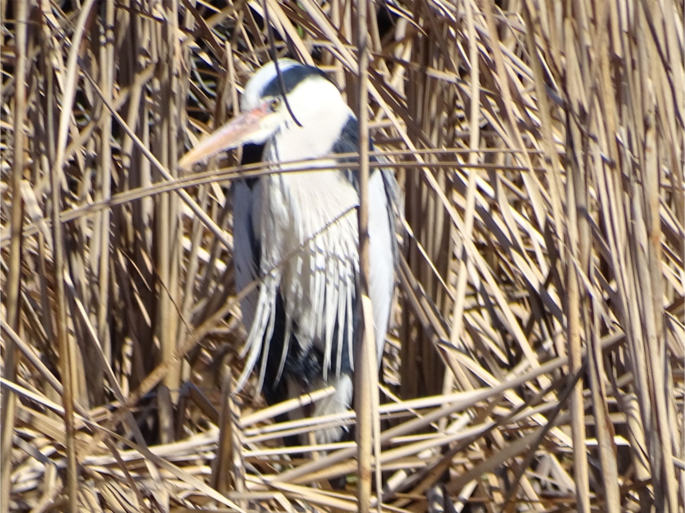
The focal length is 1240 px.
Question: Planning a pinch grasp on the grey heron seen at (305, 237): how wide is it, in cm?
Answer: I'd put it at 18.7 centimeters.

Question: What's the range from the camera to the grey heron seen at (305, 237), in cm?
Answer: Roughly 147.9 centimeters from the viewpoint.

